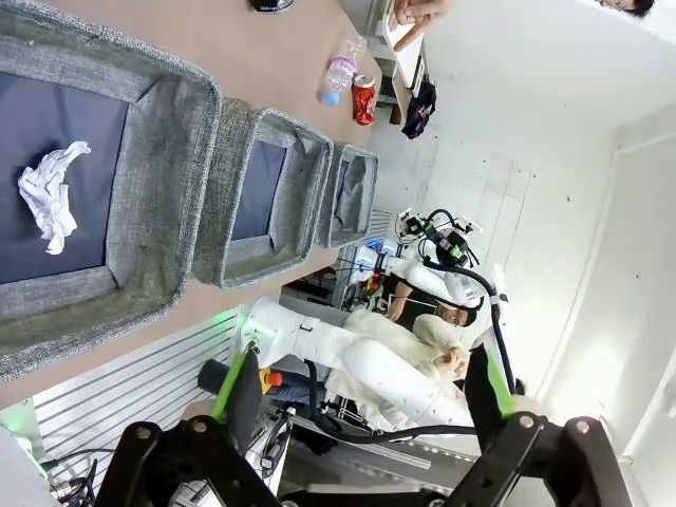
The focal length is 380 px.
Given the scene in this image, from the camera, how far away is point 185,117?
1.031 ft

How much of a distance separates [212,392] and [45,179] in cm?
76.2

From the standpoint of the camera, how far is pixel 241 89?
0.469m

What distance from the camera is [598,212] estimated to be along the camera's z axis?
318.9 cm

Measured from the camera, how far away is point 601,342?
2525 millimetres

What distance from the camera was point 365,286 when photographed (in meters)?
2.395

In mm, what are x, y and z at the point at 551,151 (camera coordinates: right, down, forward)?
(2078, -1060, 3284)

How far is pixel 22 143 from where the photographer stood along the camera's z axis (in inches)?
8.13

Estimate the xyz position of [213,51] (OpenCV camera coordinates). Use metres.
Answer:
(-0.151, -0.246, 0.391)

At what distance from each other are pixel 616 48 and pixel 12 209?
2.763 metres

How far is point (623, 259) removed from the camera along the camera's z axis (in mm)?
2526

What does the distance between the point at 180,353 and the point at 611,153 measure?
4025 mm

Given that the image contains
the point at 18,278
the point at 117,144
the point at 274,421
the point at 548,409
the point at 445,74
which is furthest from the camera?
the point at 445,74

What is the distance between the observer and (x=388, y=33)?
101.4 centimetres

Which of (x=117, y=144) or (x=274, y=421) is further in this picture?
(x=274, y=421)

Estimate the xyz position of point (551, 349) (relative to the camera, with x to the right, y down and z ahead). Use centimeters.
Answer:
(216.8, 92.5, 346.0)

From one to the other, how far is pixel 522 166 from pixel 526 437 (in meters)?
3.862

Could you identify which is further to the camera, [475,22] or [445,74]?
[445,74]

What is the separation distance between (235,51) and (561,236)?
147.01 inches

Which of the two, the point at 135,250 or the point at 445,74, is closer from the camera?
the point at 135,250

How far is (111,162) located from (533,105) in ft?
12.791

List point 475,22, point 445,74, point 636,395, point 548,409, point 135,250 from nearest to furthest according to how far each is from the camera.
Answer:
point 135,250 → point 636,395 → point 475,22 → point 548,409 → point 445,74

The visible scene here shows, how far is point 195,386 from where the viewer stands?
0.830 m
